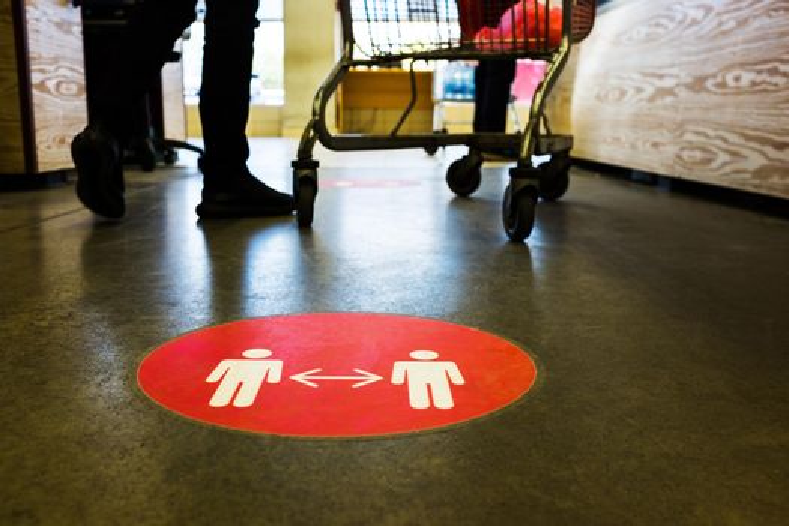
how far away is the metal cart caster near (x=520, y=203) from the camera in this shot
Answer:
228.1 cm.
